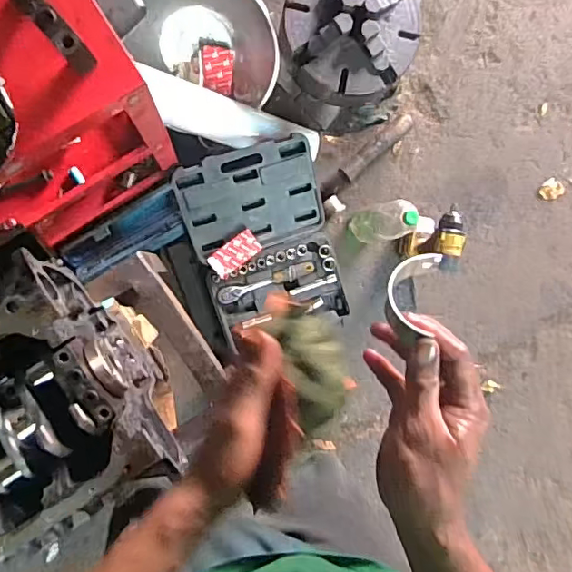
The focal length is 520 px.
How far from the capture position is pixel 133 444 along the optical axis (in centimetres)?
72.2

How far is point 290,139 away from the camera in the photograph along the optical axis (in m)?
1.230

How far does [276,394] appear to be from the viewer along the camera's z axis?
1.193 feet

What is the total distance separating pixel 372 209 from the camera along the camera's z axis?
4.310ft

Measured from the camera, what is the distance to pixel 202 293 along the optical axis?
1375mm

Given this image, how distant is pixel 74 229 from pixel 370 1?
84.5 centimetres

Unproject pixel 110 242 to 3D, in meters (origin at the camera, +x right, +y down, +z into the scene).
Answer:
(-0.430, -0.106, 1.282)

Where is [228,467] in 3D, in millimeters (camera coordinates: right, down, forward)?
(-40, 124, 359)

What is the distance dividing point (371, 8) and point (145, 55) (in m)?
0.537

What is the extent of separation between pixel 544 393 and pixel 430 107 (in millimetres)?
904

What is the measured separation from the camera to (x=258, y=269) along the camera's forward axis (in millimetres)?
1330

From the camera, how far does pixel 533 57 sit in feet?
4.908

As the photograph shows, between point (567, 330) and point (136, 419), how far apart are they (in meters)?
1.312

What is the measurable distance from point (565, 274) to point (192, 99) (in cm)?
116.3

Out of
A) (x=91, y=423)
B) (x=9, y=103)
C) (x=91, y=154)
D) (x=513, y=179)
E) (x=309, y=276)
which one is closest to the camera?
(x=9, y=103)

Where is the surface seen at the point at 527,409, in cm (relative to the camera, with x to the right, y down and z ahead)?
(71.5, 36.8, 155.4)

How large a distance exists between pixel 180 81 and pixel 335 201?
19.04 inches

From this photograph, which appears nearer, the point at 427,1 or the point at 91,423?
the point at 91,423

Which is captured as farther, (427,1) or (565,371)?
(565,371)

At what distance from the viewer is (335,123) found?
1406 millimetres

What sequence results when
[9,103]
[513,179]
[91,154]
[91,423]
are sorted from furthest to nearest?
[513,179] → [91,154] → [91,423] → [9,103]

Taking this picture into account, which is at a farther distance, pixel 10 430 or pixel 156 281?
pixel 156 281

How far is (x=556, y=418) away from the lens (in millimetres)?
1576
